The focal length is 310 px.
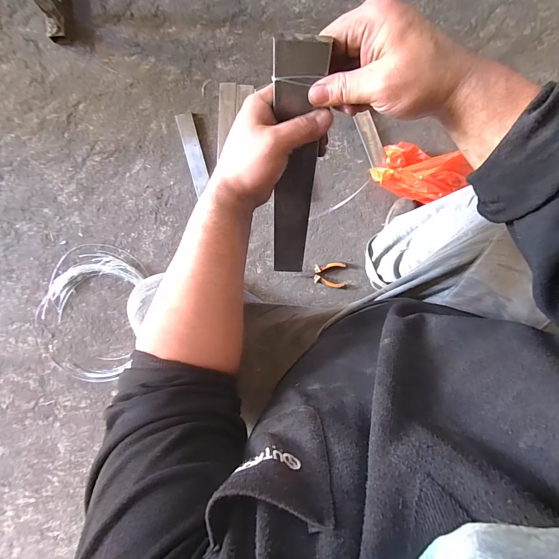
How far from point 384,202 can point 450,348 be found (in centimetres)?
71.0

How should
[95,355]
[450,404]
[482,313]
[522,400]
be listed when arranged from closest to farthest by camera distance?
[522,400] → [450,404] → [482,313] → [95,355]

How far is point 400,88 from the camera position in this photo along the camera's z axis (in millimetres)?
257

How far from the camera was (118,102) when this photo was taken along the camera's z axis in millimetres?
915

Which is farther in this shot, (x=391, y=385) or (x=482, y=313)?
(x=482, y=313)

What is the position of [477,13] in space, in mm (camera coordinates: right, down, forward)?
(571, -764, 897)

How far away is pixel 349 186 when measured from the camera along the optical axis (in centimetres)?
91.7

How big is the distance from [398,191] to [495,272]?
49.0cm

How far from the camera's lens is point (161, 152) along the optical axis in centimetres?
92.0

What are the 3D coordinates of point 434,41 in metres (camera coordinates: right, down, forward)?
(0.123, -0.187, 0.247)

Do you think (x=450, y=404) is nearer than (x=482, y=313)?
Yes

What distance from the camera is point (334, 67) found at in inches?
11.93

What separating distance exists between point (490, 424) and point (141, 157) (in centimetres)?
99.9

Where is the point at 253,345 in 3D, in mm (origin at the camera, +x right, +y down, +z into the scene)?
(-36, 91, 430)

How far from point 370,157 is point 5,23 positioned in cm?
110.5

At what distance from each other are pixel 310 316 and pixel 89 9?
1090mm

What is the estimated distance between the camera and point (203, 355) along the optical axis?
32.2 cm

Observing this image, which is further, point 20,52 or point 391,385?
point 20,52

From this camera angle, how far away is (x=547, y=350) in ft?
0.79

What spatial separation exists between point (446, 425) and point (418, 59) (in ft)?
0.93

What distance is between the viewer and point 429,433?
21.0 centimetres

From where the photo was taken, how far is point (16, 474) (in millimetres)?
923

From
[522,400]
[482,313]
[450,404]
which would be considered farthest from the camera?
[482,313]
